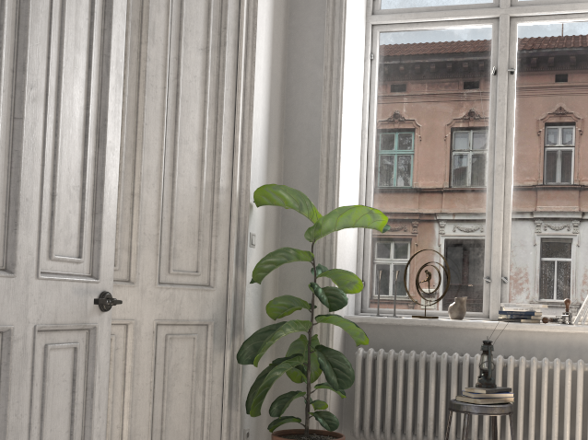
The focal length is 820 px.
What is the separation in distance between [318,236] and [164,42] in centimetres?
125

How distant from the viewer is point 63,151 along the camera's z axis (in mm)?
2967

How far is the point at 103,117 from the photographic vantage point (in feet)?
10.5

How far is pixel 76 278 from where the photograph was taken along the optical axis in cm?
300

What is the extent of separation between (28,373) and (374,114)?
3.20 m

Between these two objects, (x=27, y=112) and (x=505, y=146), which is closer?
(x=27, y=112)

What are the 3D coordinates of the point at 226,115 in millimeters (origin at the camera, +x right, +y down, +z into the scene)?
(-346, -536, 4289)

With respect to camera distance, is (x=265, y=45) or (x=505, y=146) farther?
(x=505, y=146)

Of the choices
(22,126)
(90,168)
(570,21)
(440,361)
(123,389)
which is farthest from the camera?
(570,21)

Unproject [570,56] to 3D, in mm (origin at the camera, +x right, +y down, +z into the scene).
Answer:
(1697, -1002, 5001)

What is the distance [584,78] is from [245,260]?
238 cm

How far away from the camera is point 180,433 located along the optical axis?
13.1ft

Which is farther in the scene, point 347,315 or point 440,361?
point 347,315

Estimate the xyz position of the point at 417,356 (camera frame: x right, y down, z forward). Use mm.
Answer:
(722, 802, 4726)

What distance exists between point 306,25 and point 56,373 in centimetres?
288

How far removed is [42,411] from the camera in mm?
2825

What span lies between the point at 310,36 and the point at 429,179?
115cm

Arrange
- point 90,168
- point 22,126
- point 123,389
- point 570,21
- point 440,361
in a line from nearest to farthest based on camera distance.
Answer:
point 22,126, point 90,168, point 123,389, point 440,361, point 570,21

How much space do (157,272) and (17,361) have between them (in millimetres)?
1266

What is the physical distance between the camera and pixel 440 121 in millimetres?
5224

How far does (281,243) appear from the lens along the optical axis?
4.94 m

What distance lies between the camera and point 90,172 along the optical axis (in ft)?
10.3

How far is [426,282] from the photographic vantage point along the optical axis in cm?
514
